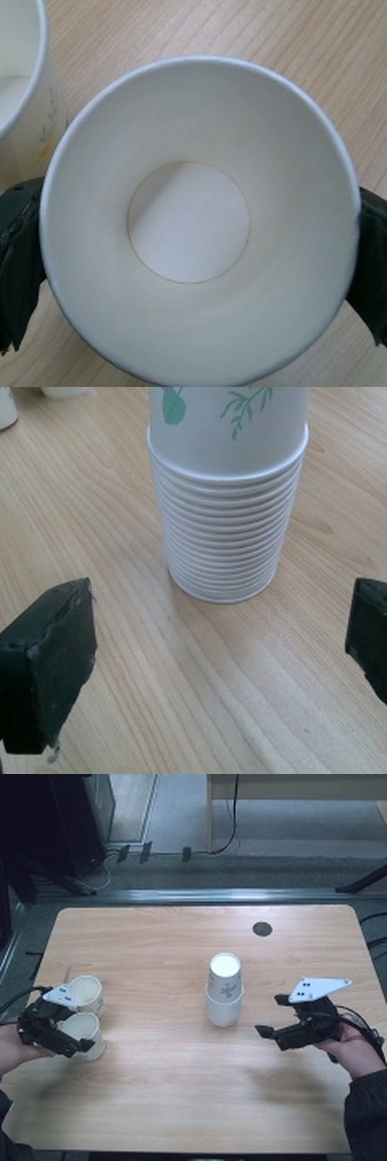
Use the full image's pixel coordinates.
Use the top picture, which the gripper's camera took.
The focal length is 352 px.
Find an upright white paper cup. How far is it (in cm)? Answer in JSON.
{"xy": [192, 218], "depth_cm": 13.6}
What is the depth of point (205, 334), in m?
0.088
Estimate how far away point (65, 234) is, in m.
0.085
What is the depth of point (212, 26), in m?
0.172
